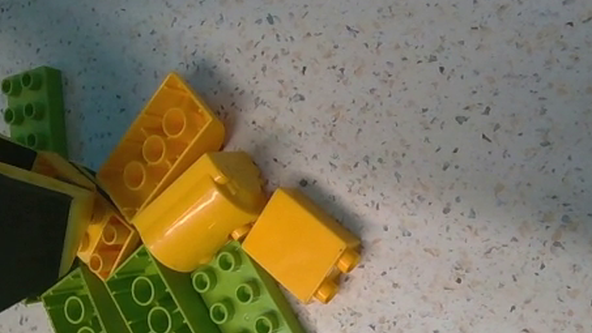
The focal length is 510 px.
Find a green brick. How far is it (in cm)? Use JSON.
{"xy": [34, 114], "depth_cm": 26.4}
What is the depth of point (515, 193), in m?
0.19
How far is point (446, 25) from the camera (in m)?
0.20
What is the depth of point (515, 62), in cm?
18.6
